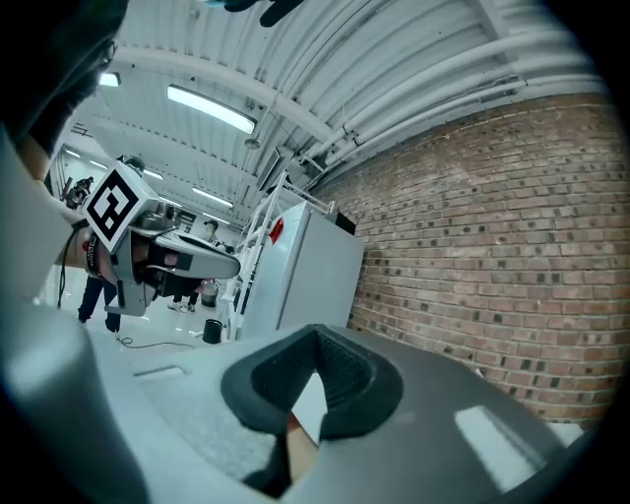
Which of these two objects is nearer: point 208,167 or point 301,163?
point 301,163

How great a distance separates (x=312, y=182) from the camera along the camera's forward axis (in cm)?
208.9

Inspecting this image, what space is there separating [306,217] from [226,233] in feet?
18.80

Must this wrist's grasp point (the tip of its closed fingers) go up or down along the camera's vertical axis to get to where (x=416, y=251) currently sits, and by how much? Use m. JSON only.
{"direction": "up", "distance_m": 0.051}

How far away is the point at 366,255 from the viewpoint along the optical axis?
3.603ft

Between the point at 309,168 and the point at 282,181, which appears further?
the point at 309,168

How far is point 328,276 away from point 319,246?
18.1 centimetres

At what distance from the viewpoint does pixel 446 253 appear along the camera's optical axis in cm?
64.0

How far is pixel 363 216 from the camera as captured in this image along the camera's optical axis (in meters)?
1.25

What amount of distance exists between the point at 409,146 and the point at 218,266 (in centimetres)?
160.7

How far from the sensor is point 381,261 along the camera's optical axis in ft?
3.19

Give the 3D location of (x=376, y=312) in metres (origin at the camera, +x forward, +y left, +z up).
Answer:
(0.874, -0.412, -0.392)

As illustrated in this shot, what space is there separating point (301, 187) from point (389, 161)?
1.50 m

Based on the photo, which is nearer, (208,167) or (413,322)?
(413,322)

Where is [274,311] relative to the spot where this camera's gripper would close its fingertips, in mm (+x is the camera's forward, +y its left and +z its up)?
(562, 172, -232)

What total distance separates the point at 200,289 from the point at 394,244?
1.04 metres

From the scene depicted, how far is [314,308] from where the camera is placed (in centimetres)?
79.6

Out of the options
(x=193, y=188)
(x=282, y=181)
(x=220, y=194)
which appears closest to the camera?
(x=282, y=181)

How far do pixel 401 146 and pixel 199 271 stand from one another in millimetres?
1688

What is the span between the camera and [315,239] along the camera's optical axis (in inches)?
31.50

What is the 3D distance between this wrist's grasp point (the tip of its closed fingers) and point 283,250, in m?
0.70

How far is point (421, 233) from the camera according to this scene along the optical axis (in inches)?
31.07

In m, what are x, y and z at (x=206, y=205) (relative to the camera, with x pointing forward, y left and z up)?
(4.588, 3.780, 1.647)

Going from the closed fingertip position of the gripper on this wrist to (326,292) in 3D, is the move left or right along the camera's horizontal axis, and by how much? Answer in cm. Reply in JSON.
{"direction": "right", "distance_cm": 8.9}

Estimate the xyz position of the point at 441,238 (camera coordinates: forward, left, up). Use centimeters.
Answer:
(68.2, -72.3, 7.0)

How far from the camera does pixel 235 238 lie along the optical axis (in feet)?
18.37

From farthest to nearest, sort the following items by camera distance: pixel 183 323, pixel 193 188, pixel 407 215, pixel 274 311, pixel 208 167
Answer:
pixel 193 188, pixel 208 167, pixel 183 323, pixel 407 215, pixel 274 311
